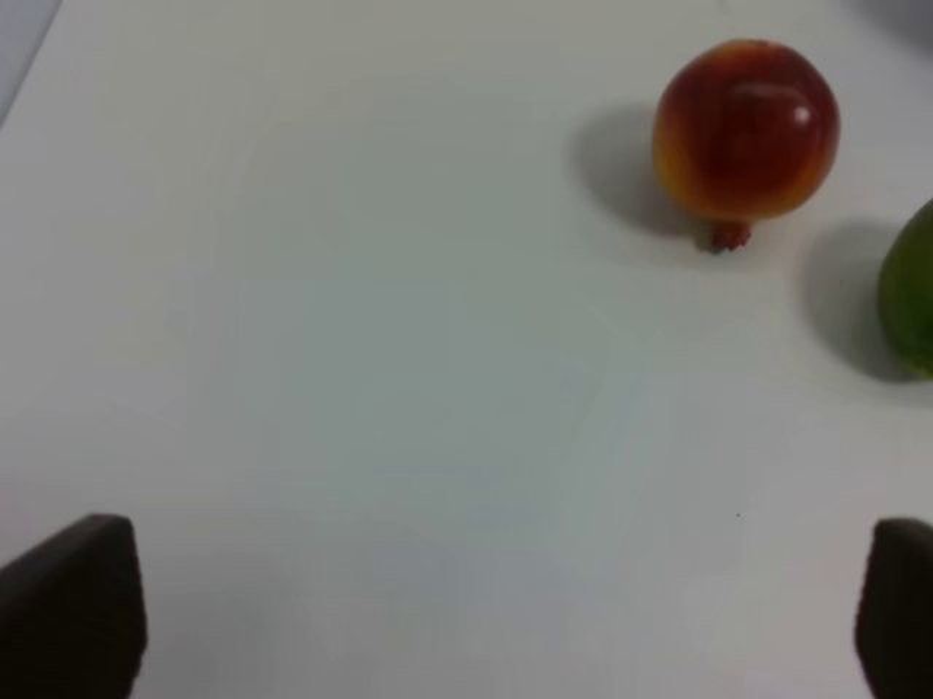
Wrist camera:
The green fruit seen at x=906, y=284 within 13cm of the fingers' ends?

no

